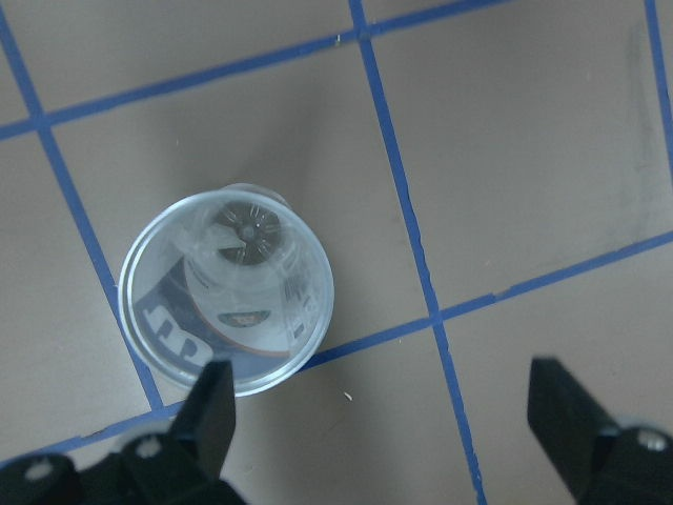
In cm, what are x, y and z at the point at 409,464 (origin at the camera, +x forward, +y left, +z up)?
(43.7, -5.7, -19.0)

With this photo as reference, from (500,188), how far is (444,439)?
225mm

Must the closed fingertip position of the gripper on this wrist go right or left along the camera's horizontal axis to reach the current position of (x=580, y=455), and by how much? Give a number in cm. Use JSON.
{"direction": "right", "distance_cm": 4.2}

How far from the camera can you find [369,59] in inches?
14.77

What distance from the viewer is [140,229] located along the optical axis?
0.370 meters

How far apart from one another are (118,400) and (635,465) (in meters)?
0.384

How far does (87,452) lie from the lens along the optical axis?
15.33 inches

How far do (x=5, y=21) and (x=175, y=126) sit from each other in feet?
0.420

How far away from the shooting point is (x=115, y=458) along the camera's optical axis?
0.097 m

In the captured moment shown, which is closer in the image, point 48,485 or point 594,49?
point 48,485

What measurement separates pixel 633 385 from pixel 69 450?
19.52 inches

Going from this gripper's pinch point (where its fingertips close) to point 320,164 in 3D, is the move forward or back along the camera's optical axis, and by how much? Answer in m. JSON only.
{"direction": "forward", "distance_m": 0.223}

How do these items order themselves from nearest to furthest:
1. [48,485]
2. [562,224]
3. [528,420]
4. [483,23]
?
[48,485] < [528,420] < [483,23] < [562,224]

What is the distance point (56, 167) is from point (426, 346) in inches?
12.55

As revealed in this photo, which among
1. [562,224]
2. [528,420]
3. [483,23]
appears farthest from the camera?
[562,224]

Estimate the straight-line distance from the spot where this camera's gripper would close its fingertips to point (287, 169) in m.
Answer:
0.248

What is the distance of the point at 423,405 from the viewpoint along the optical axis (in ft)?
1.410

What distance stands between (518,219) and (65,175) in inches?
13.99

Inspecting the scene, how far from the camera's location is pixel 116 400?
1.268ft

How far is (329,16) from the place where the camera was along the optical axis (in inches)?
14.39

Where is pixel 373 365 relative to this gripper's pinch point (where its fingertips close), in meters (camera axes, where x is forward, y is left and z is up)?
(0.257, -0.013, -0.059)

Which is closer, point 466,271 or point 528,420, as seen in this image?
point 528,420

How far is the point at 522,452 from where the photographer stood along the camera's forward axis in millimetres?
454

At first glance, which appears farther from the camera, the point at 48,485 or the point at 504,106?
the point at 504,106

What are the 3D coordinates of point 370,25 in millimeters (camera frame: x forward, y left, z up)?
(371, -19, 170)

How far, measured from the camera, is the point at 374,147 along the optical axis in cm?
38.7

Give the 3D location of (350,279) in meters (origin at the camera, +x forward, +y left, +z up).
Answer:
(0.401, -0.004, -0.023)
